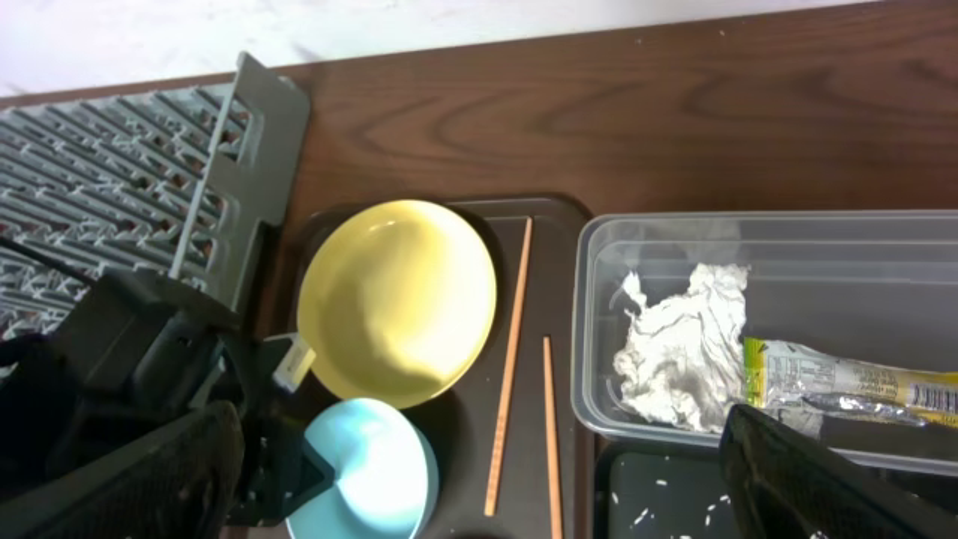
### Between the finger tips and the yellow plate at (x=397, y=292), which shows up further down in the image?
The finger tips.

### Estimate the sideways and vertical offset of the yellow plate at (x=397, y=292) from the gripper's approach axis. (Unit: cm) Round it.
Left by 7 cm; down by 13 cm.

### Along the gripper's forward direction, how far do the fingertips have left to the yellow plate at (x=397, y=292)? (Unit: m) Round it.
About 0.32 m.

